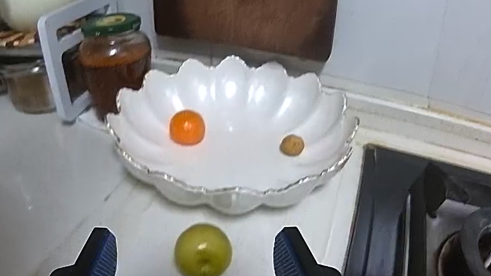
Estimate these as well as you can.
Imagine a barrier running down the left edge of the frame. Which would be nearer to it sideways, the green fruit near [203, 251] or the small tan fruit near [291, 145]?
the green fruit

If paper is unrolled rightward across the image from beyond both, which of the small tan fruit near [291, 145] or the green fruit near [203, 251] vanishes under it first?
the green fruit

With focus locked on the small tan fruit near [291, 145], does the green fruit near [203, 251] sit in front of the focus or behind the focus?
in front of the focus

